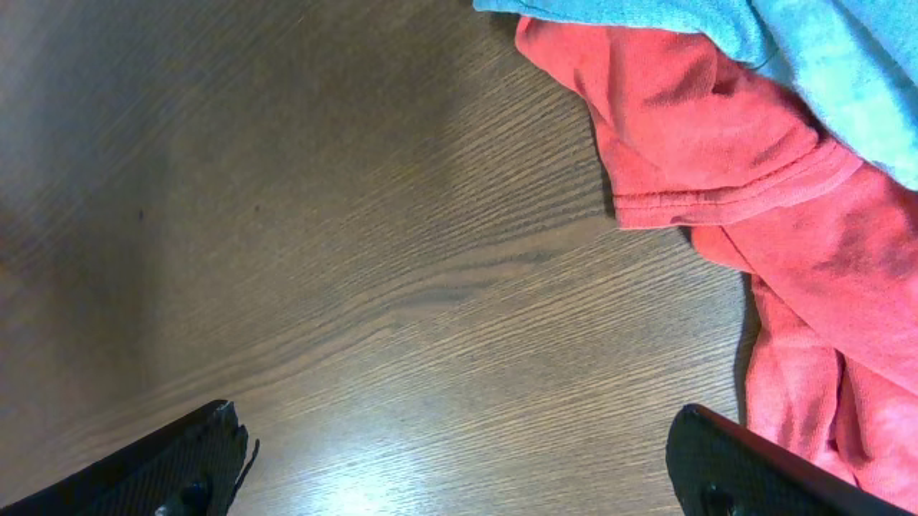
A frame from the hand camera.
* **side shift to align with the red garment at (717, 144) (millimeters; use signs: + is right):** 99
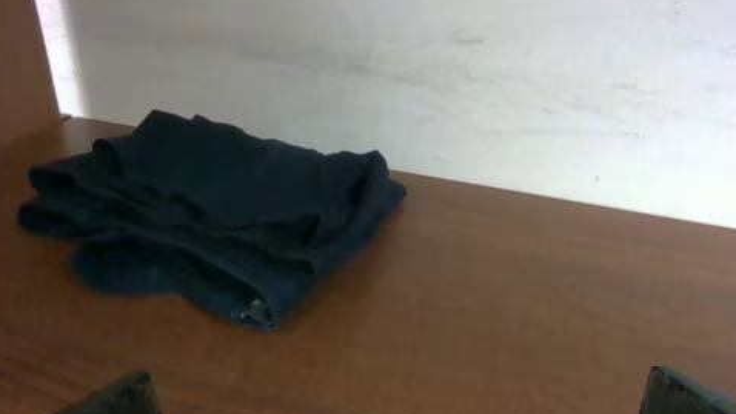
* **side shift to align with the folded navy garment at (211, 211) (millimeters; use signs: + is right):** -158
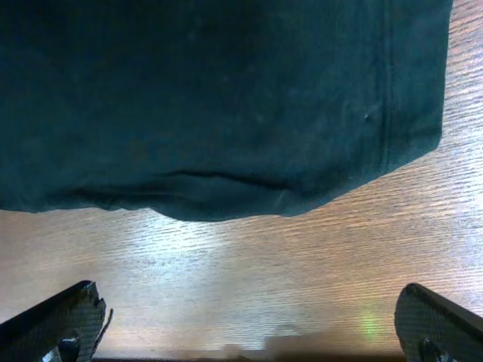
* **side shift to align with the T-shirt hem at (414, 102) (millimeters; count right as positive):** 71
